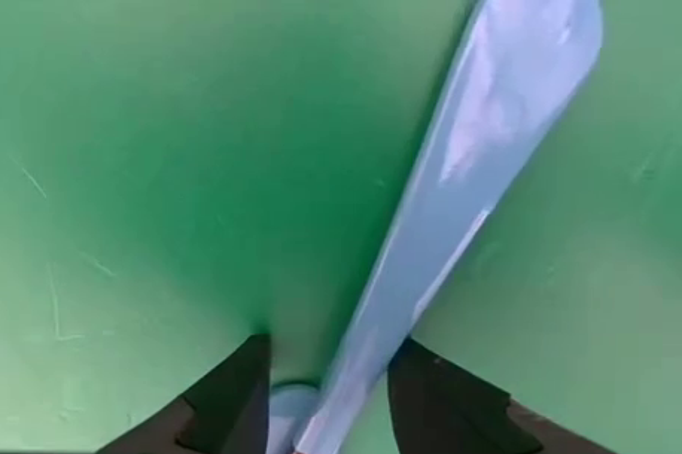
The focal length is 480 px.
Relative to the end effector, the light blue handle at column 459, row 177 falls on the right.
